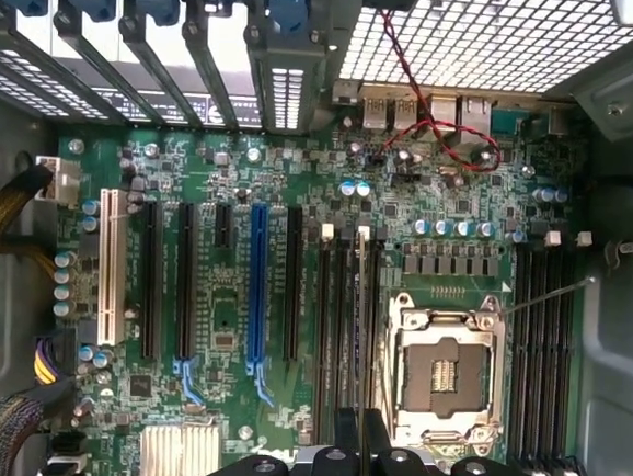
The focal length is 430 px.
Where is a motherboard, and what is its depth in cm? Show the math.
Position in the image: (256, 283)
Edges: (58, 322), (514, 302)
Span in pixels = √((514 - 58)² + (322 - 302)²) = 456 px
Physical span ≈ 27.4 cm
Depth = focal length · physical span / span in pixels = 430 · 27.4 / 456 = 25.8 cm
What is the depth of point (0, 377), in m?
0.212
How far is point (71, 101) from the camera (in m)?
0.206
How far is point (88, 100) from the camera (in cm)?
20.5
